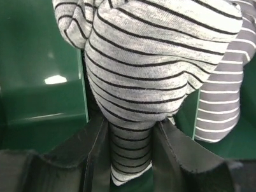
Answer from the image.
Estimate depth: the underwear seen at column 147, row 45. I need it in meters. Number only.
0.09
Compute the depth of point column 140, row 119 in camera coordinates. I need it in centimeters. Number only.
11
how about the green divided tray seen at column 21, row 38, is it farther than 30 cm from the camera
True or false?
False.
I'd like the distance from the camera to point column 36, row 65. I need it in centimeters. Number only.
17
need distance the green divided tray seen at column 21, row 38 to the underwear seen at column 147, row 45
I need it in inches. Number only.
4
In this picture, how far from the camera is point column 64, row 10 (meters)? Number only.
0.10
